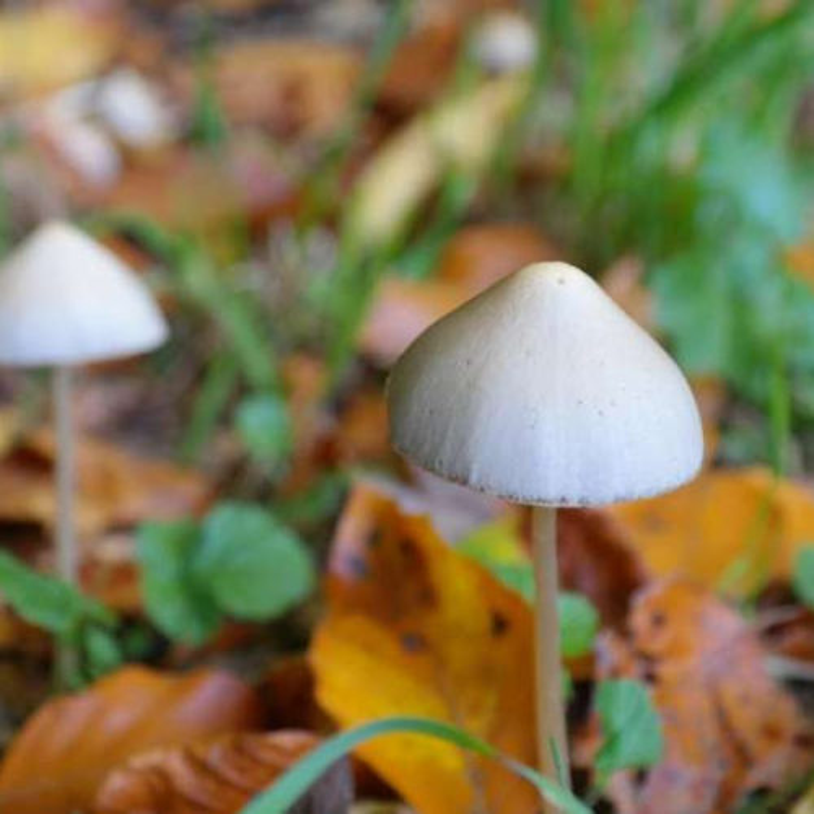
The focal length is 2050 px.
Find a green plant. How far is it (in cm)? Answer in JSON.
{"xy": [220, 570], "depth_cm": 22.0}
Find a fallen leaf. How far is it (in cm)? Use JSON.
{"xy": [448, 284], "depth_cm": 30.9}
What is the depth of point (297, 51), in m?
0.449
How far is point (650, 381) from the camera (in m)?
0.172
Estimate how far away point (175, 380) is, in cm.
30.2
